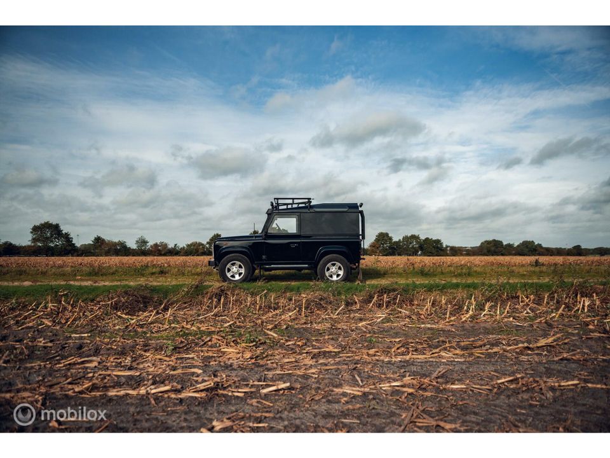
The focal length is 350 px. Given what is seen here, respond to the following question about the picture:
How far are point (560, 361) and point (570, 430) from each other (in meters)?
2.36

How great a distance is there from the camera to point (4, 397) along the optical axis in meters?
4.20

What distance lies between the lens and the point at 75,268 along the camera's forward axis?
63.2 feet

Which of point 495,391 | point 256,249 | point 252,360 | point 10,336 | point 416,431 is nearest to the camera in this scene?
point 416,431

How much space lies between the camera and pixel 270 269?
13.1 metres

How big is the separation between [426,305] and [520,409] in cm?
526

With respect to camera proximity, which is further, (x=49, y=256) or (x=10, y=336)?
(x=49, y=256)

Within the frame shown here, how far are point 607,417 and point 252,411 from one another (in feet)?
12.3

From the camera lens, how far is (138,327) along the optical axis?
7645 millimetres

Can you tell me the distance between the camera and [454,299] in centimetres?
948

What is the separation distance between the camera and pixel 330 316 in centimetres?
847

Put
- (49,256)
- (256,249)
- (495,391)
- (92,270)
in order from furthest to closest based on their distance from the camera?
(49,256), (92,270), (256,249), (495,391)

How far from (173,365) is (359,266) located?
352 inches

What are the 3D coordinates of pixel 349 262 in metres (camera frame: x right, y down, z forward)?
(1.68, 1.25, 13.16)

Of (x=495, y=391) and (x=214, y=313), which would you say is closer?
(x=495, y=391)

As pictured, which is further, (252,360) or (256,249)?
(256,249)

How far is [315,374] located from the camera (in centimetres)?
484

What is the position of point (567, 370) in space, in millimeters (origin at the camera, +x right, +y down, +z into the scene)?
(3723, 2008, 5000)

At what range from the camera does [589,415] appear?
3705 mm

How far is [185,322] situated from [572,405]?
271 inches

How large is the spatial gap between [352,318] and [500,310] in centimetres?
380

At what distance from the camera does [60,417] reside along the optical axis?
12.3ft

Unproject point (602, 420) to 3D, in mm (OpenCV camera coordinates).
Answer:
(3056, 1960, 3613)
